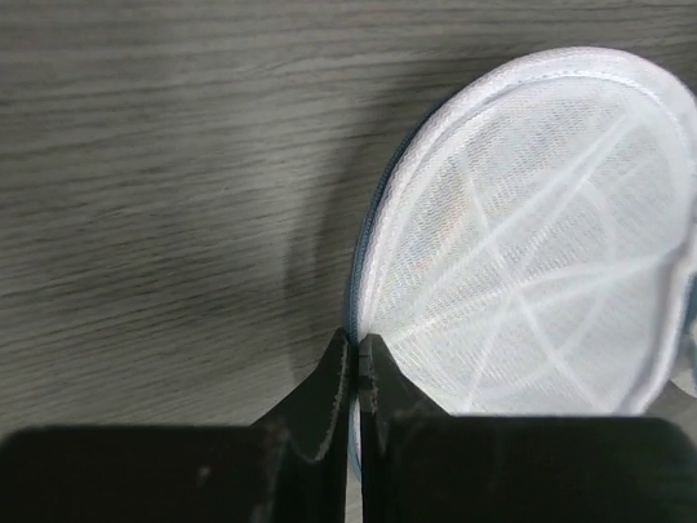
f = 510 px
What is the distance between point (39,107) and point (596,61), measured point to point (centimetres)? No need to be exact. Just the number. 15
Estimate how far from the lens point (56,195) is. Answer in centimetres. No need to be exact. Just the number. 12
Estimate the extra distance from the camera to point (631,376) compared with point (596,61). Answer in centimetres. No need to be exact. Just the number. 6
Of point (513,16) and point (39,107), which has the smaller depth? point (39,107)
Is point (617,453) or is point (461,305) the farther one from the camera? point (461,305)
